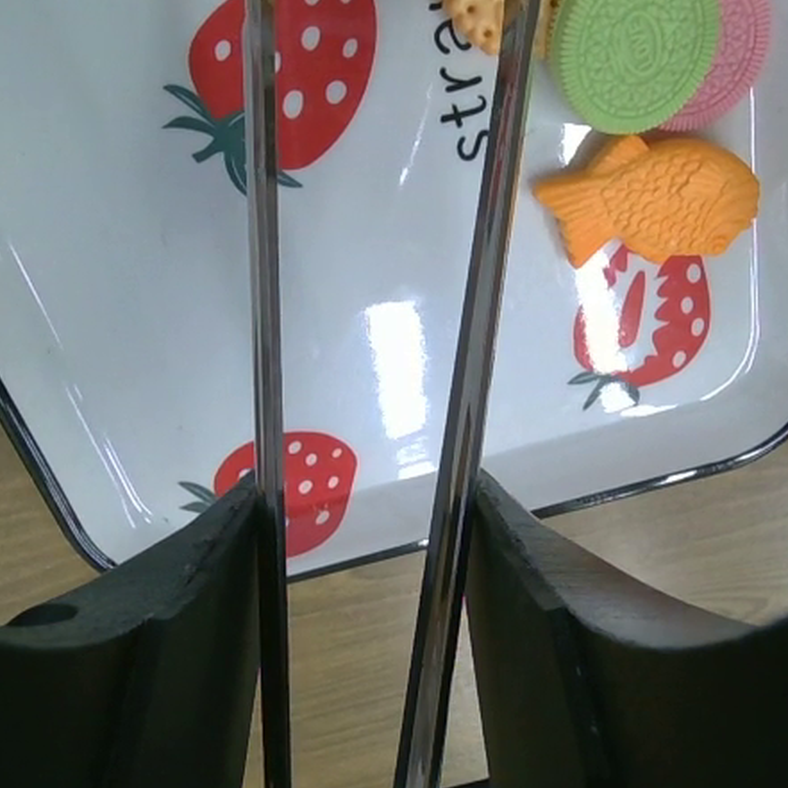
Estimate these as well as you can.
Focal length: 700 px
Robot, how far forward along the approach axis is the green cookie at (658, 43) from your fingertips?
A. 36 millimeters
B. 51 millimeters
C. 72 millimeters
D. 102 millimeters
D. 102 millimeters
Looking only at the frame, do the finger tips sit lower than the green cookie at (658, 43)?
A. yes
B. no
A. yes
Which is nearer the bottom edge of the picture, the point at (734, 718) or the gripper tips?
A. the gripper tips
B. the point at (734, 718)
B. the point at (734, 718)
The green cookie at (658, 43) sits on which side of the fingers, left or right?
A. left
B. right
B. right
